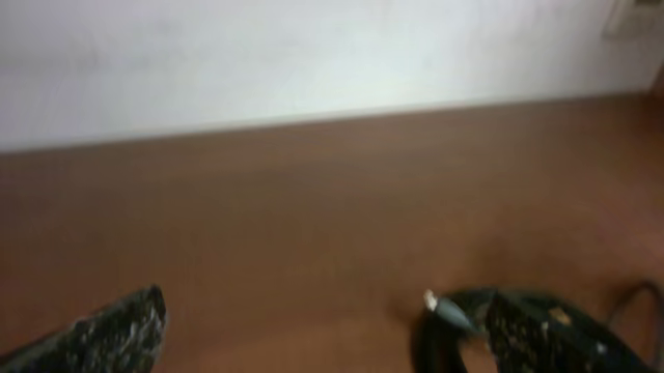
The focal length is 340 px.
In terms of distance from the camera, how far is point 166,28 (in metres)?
0.503

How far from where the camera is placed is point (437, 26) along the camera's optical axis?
2.020 ft

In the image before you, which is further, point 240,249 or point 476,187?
point 476,187

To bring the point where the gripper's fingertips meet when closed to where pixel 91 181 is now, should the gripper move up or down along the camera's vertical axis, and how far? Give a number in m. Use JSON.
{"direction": "up", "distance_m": 0.042}

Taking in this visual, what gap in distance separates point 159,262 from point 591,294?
43.6cm

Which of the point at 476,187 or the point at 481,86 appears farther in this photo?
the point at 481,86

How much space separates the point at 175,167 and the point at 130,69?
0.567ft

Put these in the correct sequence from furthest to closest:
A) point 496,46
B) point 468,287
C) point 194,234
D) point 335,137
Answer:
point 496,46, point 335,137, point 194,234, point 468,287

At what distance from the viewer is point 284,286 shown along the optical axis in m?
0.328

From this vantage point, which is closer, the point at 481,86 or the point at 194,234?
the point at 194,234

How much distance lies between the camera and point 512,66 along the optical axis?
27.96 inches

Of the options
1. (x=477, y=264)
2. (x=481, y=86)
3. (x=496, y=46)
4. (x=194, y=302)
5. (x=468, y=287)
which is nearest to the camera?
(x=194, y=302)

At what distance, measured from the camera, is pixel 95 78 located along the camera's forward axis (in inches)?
20.17

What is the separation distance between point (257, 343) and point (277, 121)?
0.439m

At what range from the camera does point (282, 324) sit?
0.294 m

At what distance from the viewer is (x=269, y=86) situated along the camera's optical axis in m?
0.593

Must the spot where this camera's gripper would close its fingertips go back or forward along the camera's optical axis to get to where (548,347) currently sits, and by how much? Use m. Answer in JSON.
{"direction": "back", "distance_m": 0.024}

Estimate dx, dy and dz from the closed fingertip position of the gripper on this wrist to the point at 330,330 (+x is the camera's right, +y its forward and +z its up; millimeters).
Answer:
(-1, 196, -90)

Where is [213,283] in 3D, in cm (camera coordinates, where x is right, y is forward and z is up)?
(-11.7, 32.8, -9.4)

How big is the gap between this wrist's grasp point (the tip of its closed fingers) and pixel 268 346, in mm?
212

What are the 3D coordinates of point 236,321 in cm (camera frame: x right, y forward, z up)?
(-8.5, 29.4, -11.8)

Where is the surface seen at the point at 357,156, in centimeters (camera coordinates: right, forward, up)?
(4.0, 54.5, 4.9)

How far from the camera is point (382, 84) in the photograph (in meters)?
0.651

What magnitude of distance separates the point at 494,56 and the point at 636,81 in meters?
0.458

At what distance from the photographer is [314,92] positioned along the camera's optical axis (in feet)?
2.046

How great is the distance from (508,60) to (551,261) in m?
0.501

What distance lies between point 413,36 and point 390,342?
0.535 m
